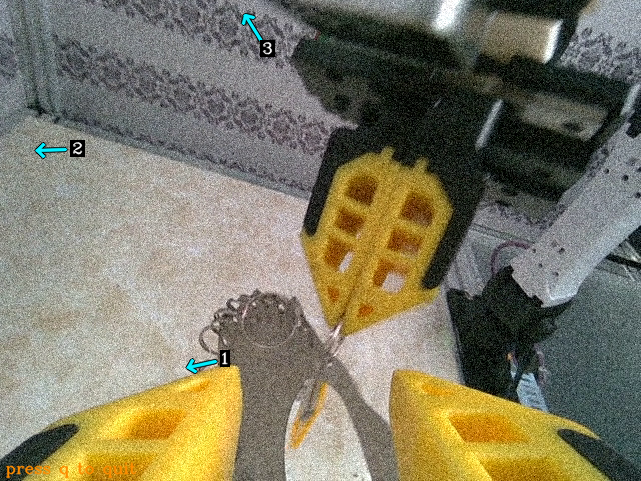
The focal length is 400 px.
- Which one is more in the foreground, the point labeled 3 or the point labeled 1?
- the point labeled 1
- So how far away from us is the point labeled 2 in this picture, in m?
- approximately 0.579 meters
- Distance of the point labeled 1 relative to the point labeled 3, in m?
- approximately 0.510 meters
